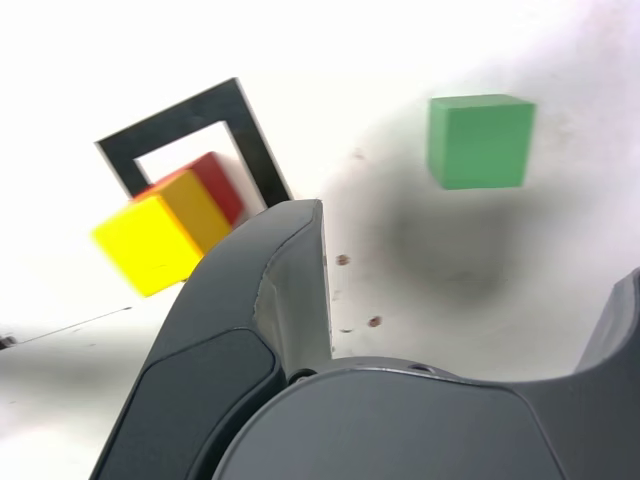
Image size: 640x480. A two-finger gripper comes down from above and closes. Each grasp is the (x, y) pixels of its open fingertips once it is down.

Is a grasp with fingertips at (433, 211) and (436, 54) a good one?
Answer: Yes

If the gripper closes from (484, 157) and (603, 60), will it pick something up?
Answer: No

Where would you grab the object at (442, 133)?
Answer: [[442, 207], [502, 52]]

